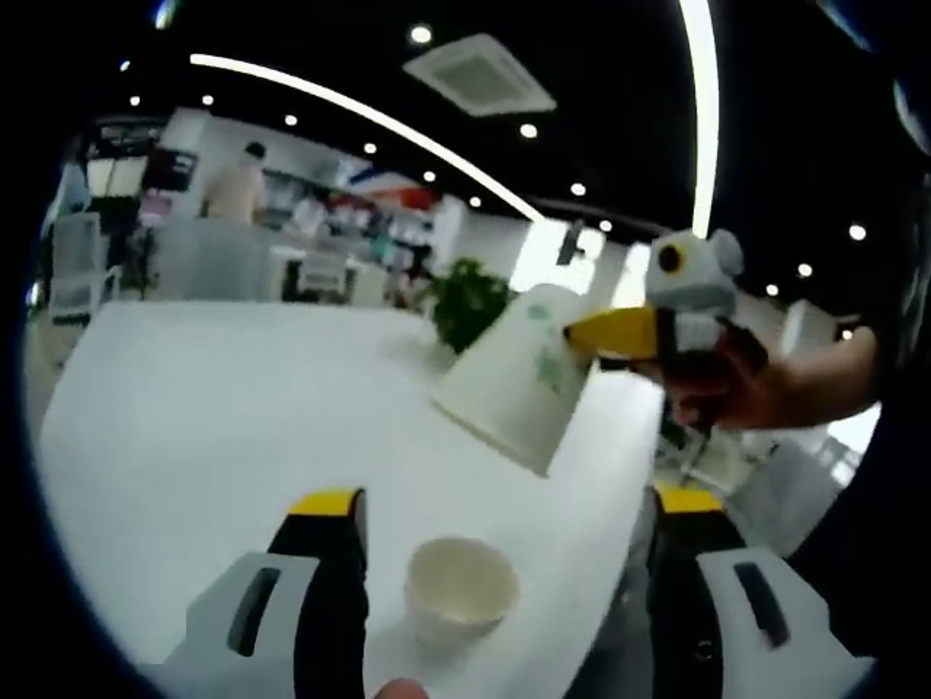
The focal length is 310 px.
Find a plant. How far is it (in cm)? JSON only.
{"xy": [470, 294], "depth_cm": 76.1}
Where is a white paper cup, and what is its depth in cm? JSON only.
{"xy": [460, 589], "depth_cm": 15.7}
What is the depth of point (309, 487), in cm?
29.4
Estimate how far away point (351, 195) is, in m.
4.29
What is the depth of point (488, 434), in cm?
12.0
